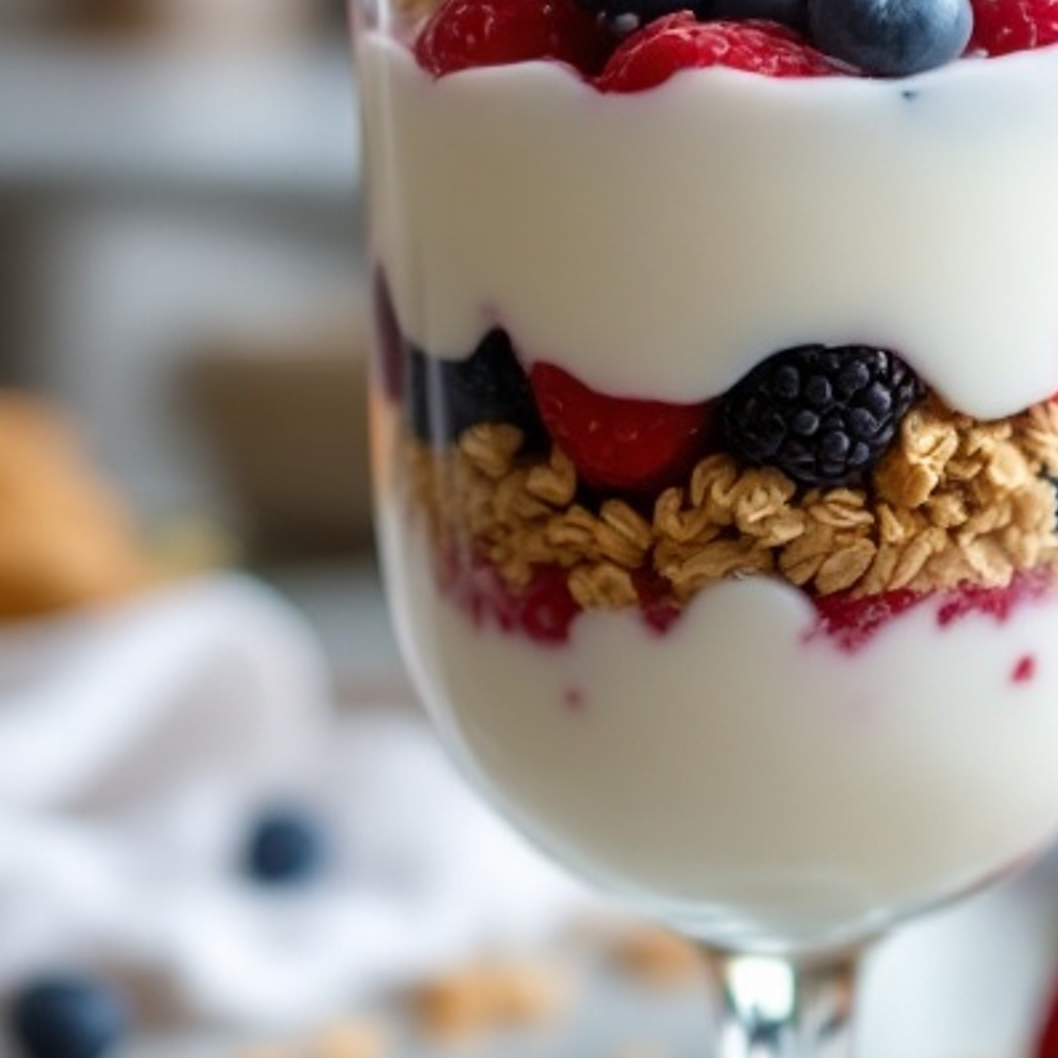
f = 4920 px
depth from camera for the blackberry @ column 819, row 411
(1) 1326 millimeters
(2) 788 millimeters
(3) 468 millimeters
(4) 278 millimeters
3
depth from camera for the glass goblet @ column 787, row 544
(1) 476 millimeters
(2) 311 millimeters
1
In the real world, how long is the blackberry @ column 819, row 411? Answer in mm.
19 millimeters.
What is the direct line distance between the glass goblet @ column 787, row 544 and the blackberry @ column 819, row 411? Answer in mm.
15 millimeters.
